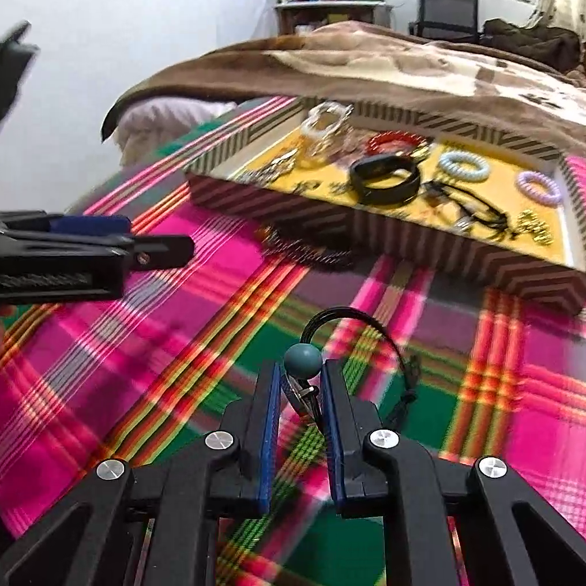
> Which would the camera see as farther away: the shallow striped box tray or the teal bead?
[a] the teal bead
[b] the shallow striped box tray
[b] the shallow striped box tray
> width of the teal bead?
13 mm
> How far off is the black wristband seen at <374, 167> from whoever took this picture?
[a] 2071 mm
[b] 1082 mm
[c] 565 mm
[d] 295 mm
[d] 295 mm
